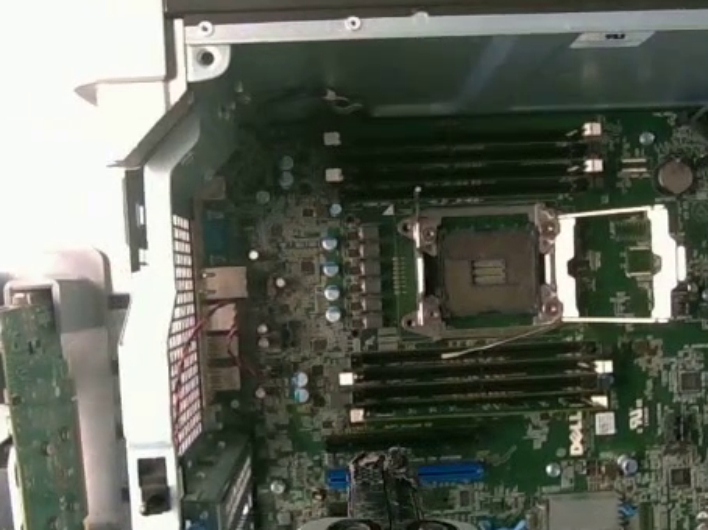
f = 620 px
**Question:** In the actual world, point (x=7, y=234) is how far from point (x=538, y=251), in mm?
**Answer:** Roughly 319 millimetres in a straight line.

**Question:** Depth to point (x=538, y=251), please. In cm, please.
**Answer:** Somewhere near 35.9 centimetres.

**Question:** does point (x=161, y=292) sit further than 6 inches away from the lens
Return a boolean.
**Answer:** true

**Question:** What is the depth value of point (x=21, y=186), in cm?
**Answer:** About 37.3 centimetres from the camera.

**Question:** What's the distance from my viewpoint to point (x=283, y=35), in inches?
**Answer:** 8.3 inches.

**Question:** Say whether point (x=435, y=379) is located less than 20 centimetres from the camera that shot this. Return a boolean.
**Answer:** false

